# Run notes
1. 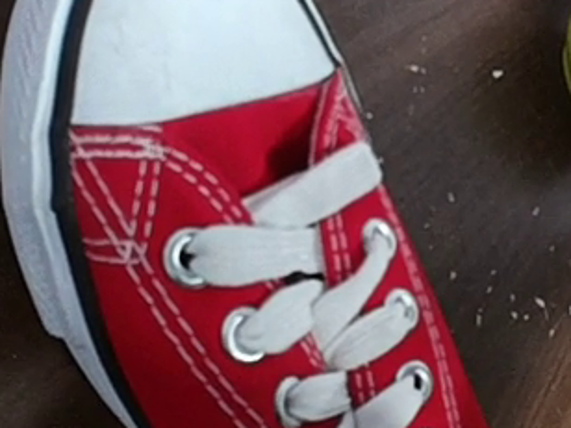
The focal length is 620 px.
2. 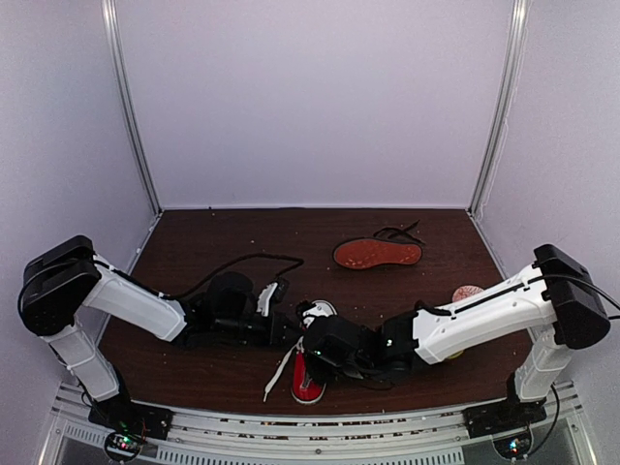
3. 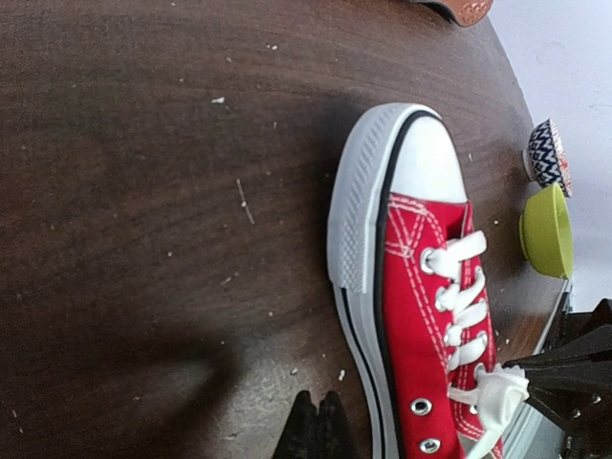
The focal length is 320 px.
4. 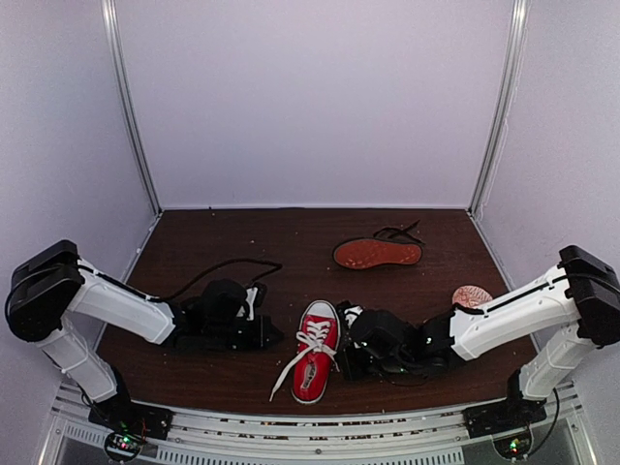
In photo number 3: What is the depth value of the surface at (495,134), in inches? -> 12.5
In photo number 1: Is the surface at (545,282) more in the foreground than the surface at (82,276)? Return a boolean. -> False
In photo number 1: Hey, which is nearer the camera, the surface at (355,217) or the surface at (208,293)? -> surface at (208,293)
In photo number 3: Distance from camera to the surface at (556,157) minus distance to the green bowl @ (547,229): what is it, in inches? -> 1.8
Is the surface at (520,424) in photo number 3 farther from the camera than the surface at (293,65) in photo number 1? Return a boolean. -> True
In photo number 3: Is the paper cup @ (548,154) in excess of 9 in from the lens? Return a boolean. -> True
